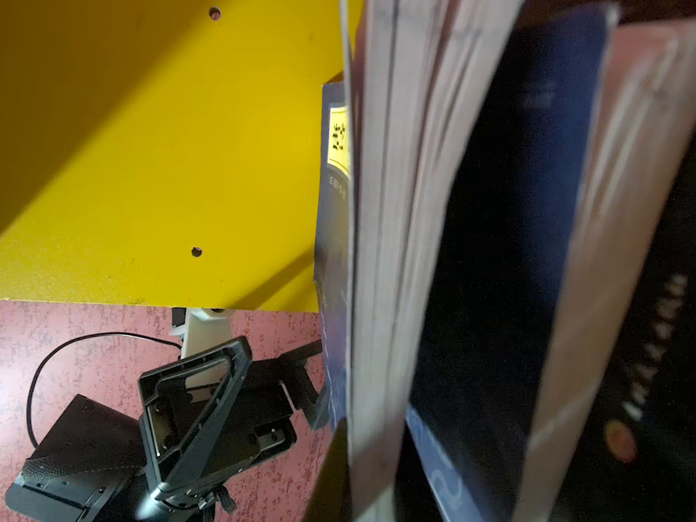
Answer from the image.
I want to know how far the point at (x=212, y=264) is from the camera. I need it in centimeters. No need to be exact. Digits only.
22
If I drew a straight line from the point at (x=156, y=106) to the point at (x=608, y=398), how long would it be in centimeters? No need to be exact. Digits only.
22
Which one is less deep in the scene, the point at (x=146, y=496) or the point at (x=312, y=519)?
point at (x=312, y=519)
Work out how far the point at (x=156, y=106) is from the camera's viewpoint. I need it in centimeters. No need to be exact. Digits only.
19
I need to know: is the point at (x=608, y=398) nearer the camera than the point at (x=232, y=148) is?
Yes.
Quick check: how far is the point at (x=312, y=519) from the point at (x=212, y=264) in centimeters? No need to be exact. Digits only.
18
